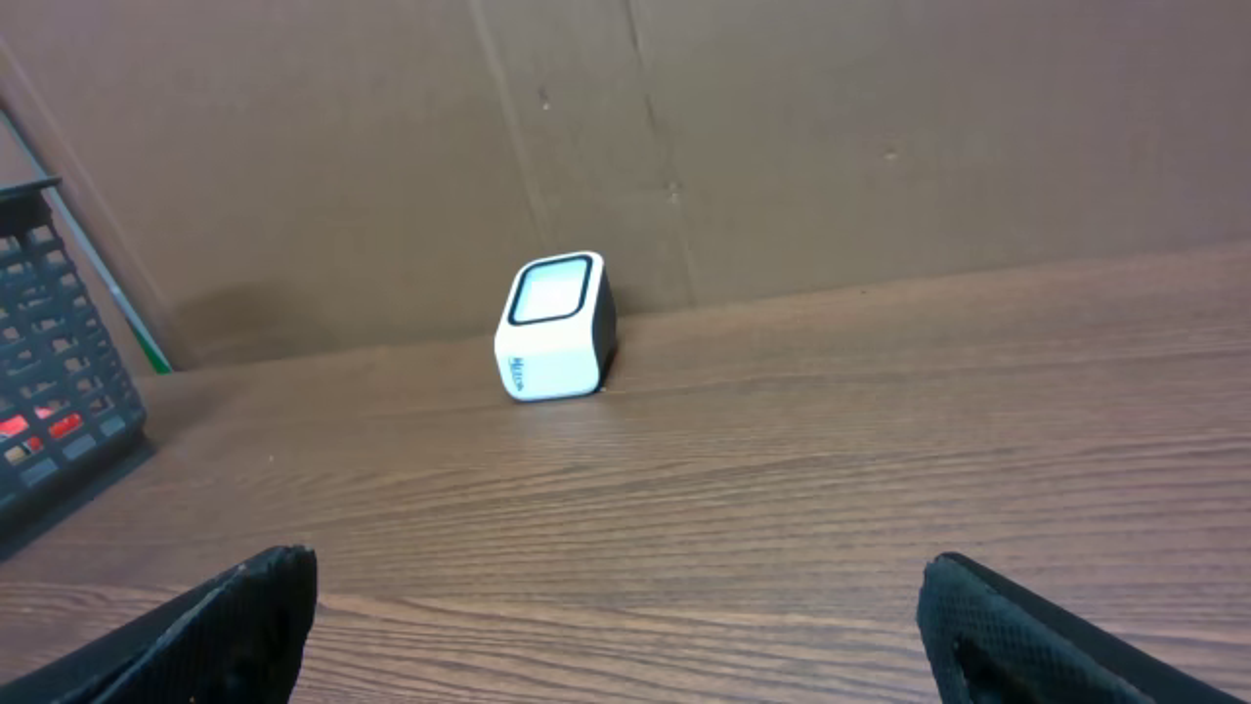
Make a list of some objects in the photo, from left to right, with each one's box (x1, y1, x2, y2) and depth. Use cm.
- gray plastic basket: [0, 178, 145, 526]; 57.9 cm
- white box: [495, 252, 616, 401]; 52.2 cm

